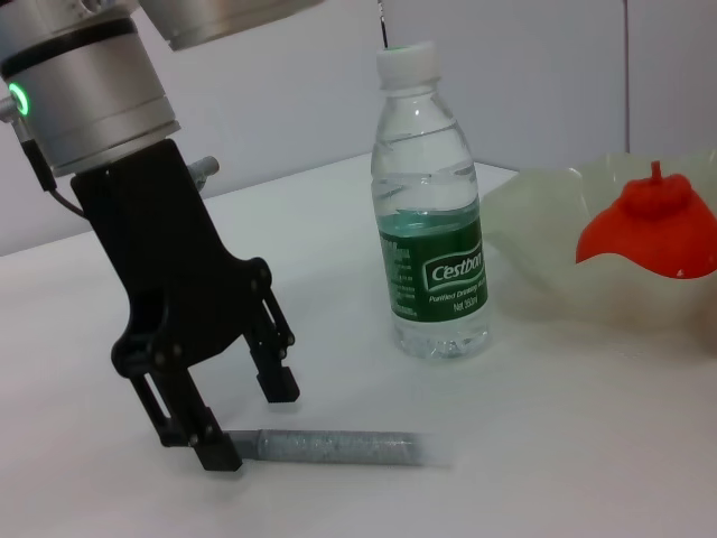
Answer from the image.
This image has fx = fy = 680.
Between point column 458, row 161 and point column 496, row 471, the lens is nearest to point column 496, row 471.
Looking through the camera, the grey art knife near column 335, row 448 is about 350 millimeters away.
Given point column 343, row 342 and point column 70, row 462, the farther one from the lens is point column 343, row 342.
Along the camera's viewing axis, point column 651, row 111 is 566 millimeters out.
